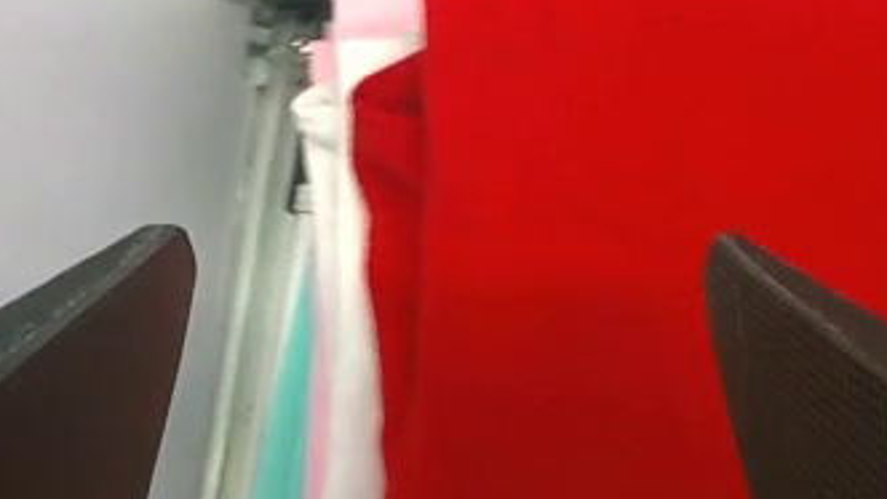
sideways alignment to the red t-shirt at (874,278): Right 8.3 centimeters
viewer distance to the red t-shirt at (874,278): 20.1 centimeters
